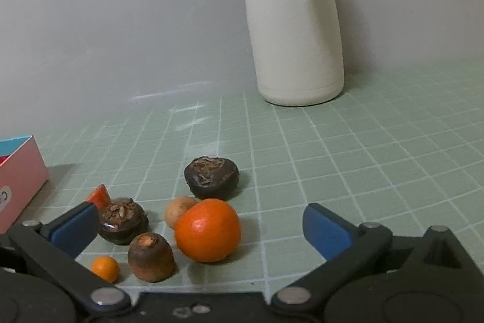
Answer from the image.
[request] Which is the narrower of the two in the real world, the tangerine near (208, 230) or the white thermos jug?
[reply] the tangerine
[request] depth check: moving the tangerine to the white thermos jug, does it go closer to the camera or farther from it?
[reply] farther
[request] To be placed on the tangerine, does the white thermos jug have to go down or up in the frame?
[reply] down
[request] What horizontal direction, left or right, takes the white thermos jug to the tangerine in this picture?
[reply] left
